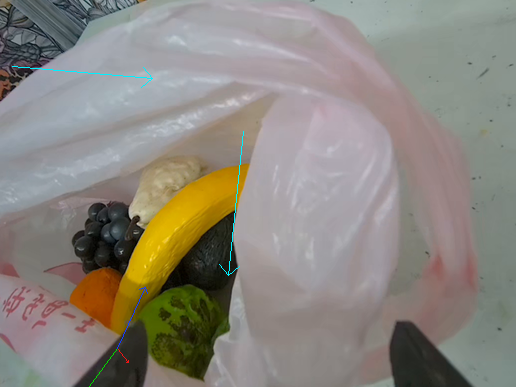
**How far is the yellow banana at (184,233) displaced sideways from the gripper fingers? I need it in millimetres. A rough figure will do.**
Left 59 mm.

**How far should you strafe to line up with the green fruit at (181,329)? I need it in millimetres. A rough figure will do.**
Left 60 mm.

